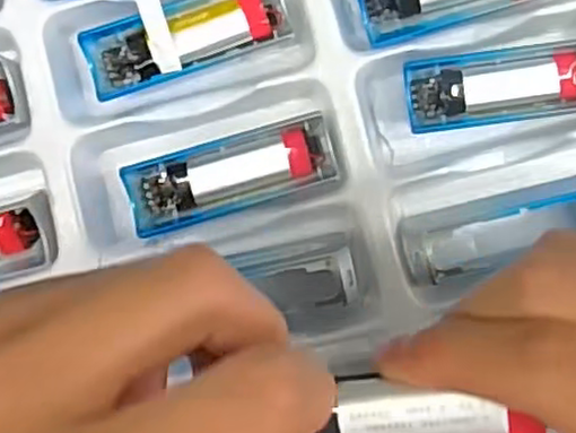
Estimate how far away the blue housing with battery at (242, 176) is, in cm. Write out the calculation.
Edge pixels: (131, 205), (332, 144)
Actual size: about 8.2 cm
Apparent size = sqrt((332 - 131)^2 + (205 - 144)^2) = 210 px
Focal length: about 760 px
Distance from the camera = focal length * actual size / apparent size = 760 * 8.2 / 210 = 29.7 cm
